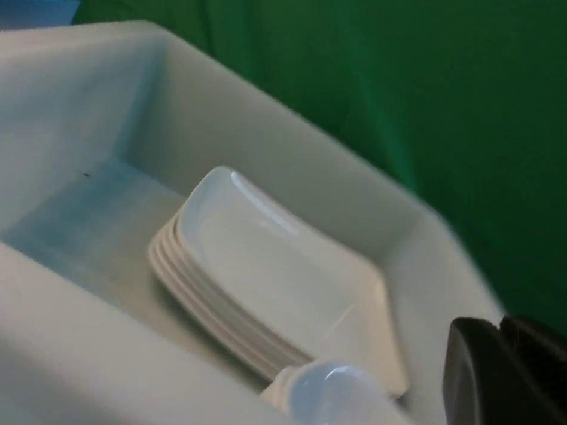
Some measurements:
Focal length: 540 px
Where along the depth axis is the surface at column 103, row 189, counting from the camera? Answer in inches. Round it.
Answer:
20
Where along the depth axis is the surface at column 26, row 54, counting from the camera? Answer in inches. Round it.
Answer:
13
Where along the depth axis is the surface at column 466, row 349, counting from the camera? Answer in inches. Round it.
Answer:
4
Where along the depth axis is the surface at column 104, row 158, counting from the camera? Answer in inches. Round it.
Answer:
21
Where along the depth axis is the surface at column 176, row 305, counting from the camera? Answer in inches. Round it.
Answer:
17
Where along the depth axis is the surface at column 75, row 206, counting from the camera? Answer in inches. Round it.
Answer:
18
